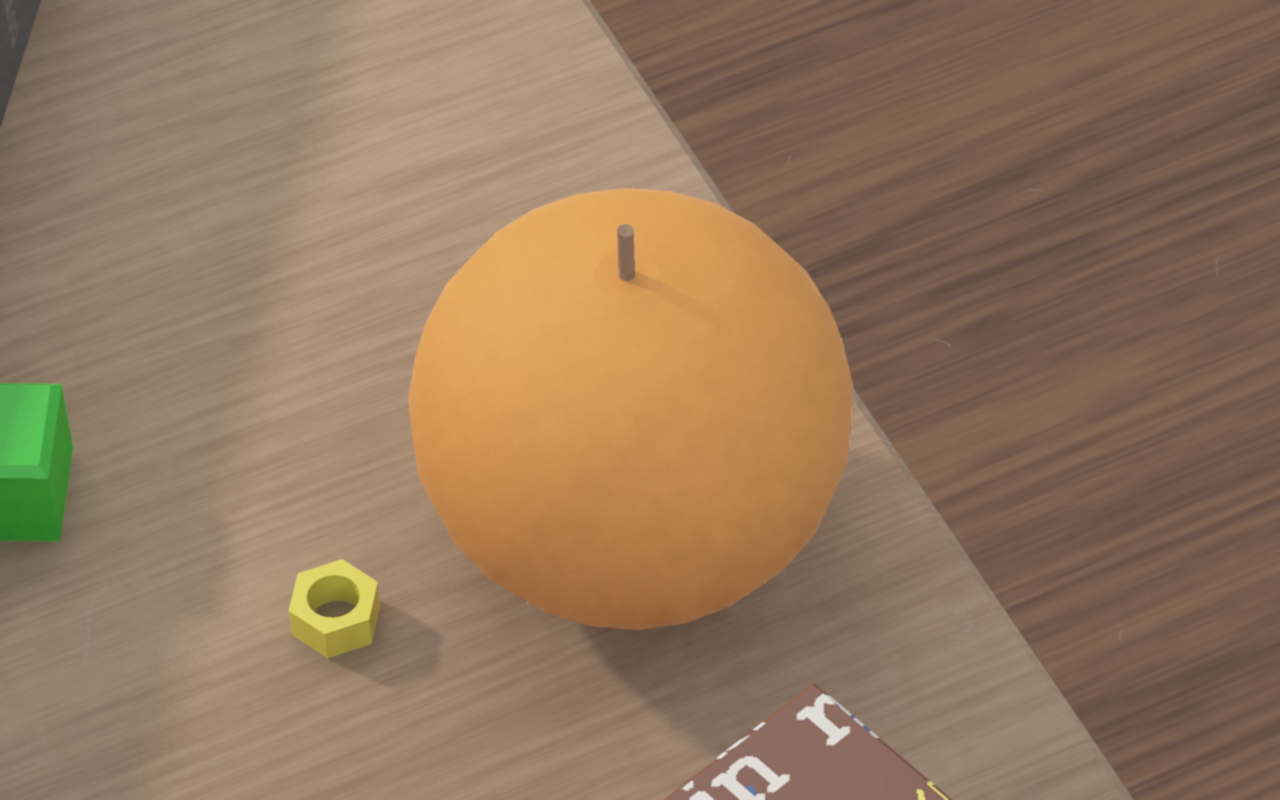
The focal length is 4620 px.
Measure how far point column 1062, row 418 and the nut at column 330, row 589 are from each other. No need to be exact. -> Approx. 0.91 m.
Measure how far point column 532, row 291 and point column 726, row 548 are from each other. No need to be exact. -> Approx. 0.05 m.
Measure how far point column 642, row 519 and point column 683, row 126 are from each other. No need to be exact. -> Approx. 1.04 m.
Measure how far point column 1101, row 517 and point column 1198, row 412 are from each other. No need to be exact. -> Approx. 0.06 m.
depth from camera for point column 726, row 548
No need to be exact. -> Approx. 0.70 m.
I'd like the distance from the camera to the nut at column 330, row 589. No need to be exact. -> Approx. 0.73 m.
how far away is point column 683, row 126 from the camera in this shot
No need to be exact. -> Approx. 1.72 m.
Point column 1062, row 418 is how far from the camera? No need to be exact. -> Approx. 1.63 m.
